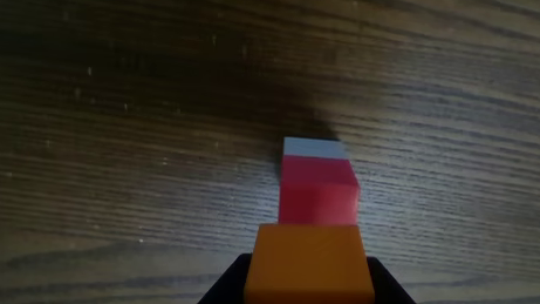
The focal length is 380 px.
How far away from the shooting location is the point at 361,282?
7.8 cm

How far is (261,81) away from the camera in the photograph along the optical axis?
0.534 ft

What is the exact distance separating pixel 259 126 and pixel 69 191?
9.3 cm

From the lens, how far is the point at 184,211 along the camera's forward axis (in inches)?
7.22

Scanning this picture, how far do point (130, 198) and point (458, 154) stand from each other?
0.153 metres

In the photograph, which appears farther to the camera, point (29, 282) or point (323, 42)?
point (29, 282)

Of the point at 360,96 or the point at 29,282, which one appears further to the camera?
the point at 29,282

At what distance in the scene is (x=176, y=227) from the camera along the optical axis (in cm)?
18.6

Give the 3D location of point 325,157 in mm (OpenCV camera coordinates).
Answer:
(22, 2, 146)

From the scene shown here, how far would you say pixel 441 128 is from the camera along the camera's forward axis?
165 mm

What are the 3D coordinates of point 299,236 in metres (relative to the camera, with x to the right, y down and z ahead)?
(0.007, 0.020, 0.092)

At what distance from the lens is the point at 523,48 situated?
0.499 feet

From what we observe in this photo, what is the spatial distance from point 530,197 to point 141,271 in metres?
0.193

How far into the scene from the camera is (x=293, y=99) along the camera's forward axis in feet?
0.539

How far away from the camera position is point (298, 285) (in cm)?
7.8

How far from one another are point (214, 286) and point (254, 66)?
0.100 metres

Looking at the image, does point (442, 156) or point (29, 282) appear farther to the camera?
point (29, 282)

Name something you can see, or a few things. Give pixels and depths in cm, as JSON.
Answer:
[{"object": "pink cube", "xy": [318, 187], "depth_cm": 12.1}, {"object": "orange cube", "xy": [310, 276], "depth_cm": 8.0}]
